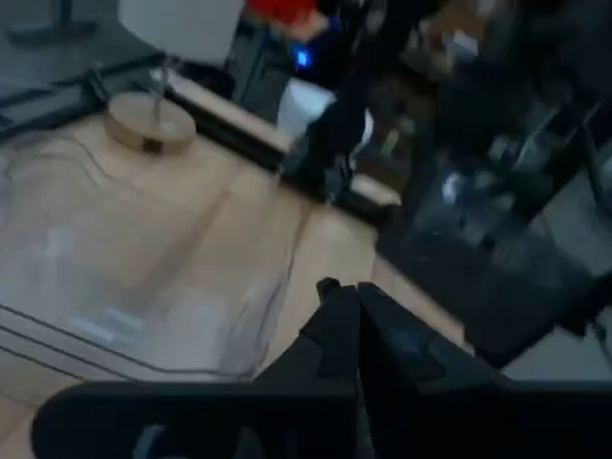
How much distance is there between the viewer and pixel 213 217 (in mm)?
615

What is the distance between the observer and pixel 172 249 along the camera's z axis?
0.534m

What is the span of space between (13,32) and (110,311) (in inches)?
102.44

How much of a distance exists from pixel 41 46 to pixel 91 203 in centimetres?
241.9

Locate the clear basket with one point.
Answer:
[78,281]

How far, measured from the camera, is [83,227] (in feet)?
1.633

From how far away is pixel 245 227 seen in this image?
0.632m

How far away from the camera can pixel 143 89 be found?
76.3 cm

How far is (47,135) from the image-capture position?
0.591m

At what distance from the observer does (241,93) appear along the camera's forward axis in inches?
114.22

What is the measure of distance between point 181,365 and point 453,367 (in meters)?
0.405

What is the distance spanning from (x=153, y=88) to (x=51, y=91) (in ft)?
5.633

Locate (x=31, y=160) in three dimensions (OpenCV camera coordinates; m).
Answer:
(-0.353, -0.089, 0.541)

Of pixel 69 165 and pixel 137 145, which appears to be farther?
pixel 137 145

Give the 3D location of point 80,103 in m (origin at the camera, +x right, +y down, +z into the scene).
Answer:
(-0.354, -0.197, 0.660)

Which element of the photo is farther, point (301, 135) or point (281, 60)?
point (281, 60)

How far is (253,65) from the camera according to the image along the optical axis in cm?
301.7

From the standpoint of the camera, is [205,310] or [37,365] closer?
[37,365]
